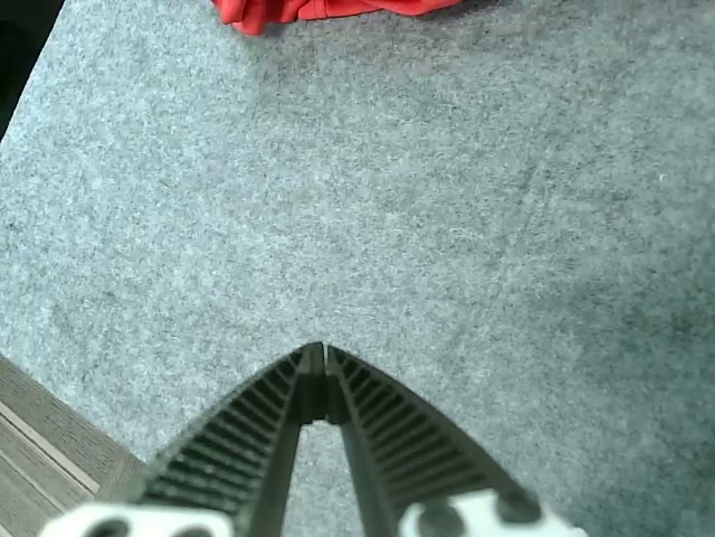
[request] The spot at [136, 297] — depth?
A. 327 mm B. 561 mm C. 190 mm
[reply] A
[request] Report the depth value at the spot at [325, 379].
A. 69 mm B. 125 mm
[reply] B
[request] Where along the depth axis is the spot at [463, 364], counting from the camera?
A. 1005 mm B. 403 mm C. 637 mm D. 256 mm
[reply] D
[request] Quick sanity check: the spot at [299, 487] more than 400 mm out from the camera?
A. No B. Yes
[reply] A
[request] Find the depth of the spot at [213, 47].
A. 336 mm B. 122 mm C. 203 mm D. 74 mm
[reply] A
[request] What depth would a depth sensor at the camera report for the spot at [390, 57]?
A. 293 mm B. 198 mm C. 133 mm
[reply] A
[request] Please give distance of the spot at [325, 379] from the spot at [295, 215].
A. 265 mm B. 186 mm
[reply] B
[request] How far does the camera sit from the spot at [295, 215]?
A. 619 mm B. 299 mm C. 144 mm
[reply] B
